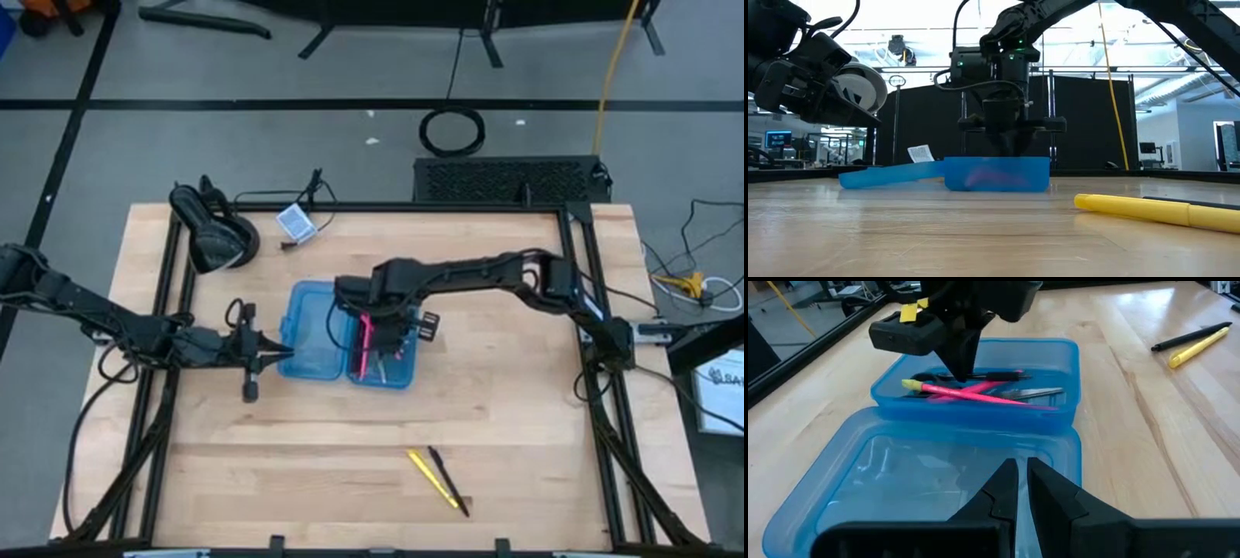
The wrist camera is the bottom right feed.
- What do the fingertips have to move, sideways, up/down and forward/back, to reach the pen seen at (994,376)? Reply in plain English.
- 0.013 meters left, 0.005 meters up and 0.209 meters forward in the gripper frame.
